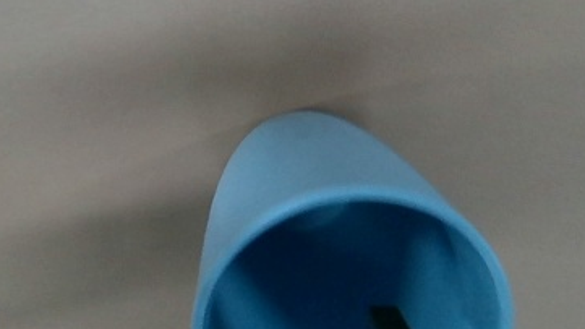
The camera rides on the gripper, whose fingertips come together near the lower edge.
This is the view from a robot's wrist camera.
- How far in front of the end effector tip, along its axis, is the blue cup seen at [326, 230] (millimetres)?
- About 85mm.
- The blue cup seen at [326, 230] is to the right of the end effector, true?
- Yes.
